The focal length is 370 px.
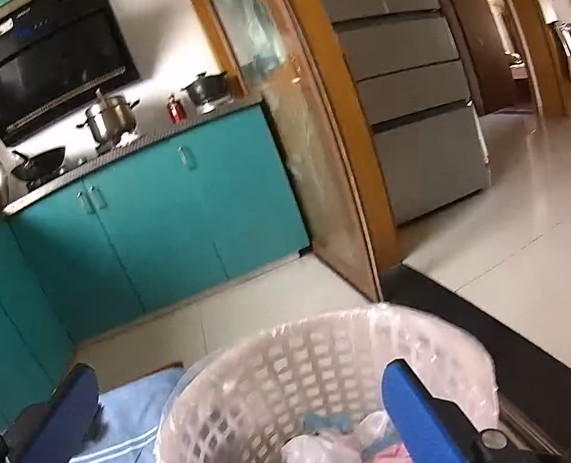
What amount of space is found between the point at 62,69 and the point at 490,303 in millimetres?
2134

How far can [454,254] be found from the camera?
1337 mm

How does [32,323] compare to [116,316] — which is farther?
[116,316]

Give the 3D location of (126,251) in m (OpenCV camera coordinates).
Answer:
(-0.697, 0.081, 1.503)

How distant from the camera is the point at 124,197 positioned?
1.452m

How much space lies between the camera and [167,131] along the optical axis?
1440mm

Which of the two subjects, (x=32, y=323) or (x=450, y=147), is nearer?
(x=32, y=323)

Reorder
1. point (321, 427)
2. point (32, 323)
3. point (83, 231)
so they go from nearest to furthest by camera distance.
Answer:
point (321, 427) → point (32, 323) → point (83, 231)

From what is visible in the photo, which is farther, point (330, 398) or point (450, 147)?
point (450, 147)

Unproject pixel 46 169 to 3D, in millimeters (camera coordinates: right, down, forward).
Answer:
(-1131, -327, 1462)

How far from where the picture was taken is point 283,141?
1.557 m

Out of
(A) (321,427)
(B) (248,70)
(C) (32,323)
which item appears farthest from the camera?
(B) (248,70)

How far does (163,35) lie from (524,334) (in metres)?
2.147

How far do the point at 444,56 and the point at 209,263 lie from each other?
1541mm

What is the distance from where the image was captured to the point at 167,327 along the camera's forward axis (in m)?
1.499

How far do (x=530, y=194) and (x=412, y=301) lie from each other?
1063 millimetres

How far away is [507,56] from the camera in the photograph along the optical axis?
3.611 metres

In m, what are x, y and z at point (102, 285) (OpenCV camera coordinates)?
(-0.825, 0.236, 1.498)

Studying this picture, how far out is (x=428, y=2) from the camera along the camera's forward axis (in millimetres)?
1466

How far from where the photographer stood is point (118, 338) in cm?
151.9

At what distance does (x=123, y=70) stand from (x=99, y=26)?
297mm

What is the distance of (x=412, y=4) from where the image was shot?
144.6 cm

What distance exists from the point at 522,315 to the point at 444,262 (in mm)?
441
